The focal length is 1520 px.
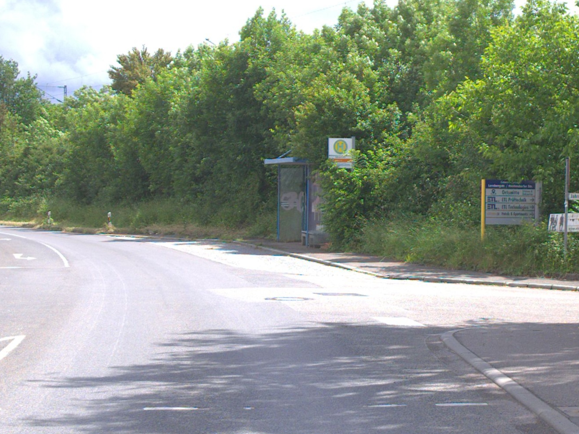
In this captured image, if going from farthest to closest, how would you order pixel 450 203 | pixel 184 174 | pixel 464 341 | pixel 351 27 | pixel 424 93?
pixel 184 174
pixel 351 27
pixel 424 93
pixel 450 203
pixel 464 341

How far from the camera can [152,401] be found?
1139 cm

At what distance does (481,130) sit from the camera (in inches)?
1480

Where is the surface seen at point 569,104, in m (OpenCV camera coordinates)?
(6.73, -2.68, 36.41)

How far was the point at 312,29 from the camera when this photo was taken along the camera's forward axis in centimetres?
6370

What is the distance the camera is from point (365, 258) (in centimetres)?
4046

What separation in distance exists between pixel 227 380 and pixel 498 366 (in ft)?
8.06

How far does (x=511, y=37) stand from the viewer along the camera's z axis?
117 ft

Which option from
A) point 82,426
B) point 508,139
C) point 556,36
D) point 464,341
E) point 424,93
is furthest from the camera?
point 424,93

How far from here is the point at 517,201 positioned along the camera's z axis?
35.8 meters

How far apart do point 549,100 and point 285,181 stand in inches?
1042

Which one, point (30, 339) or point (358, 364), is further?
point (30, 339)

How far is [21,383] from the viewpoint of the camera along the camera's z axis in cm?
1241

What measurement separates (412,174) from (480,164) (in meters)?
5.13

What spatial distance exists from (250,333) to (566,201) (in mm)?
19924

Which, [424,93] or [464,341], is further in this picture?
[424,93]

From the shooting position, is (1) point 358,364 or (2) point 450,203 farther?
(2) point 450,203

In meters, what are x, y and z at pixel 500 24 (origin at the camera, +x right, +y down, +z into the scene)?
(5.75, -5.20, 41.16)

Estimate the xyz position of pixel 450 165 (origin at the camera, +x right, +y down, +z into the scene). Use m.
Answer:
(4.64, -1.48, 43.84)

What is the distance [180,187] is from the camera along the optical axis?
77.6 m

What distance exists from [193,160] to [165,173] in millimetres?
4731

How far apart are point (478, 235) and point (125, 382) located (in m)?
24.4

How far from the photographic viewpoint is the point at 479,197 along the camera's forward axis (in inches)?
1583
